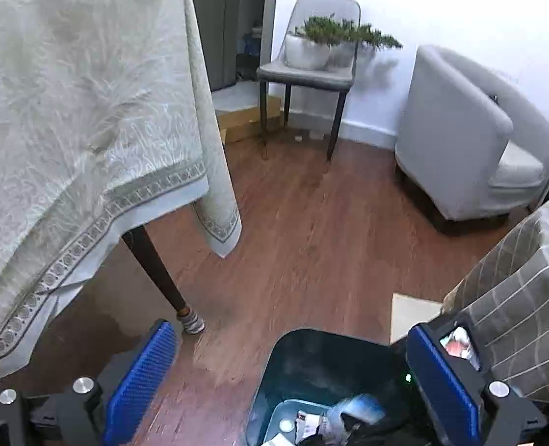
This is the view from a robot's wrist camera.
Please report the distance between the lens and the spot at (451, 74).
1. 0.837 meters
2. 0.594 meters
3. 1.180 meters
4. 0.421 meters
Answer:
1. 0.837 meters
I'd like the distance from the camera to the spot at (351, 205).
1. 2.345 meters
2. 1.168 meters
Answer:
2. 1.168 meters
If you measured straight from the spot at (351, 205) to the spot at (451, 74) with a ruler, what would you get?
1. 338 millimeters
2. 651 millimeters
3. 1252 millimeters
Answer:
2. 651 millimeters
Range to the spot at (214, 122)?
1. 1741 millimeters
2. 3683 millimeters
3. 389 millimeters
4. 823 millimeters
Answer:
3. 389 millimeters
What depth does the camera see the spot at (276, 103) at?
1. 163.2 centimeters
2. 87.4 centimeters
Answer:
1. 163.2 centimeters
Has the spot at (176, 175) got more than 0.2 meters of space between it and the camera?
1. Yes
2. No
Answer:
1. Yes
